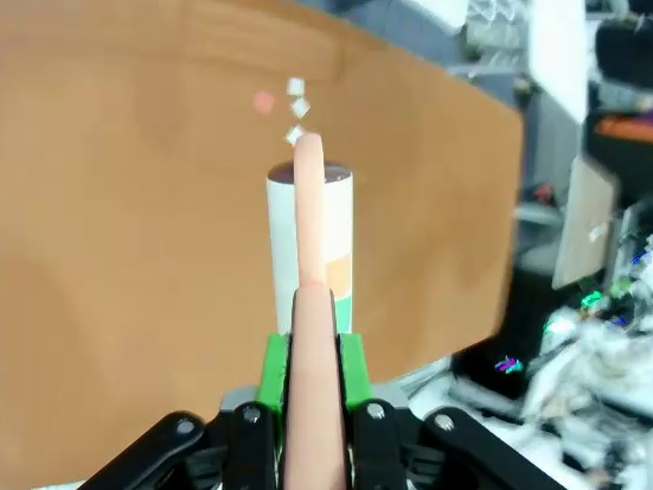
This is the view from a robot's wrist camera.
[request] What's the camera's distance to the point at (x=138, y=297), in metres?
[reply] 0.424 m
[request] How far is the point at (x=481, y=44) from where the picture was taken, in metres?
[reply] 2.034 m
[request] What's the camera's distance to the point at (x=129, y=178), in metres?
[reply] 0.396 m
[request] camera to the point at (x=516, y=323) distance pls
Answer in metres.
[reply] 1.964 m
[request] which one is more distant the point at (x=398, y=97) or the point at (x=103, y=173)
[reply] the point at (x=398, y=97)
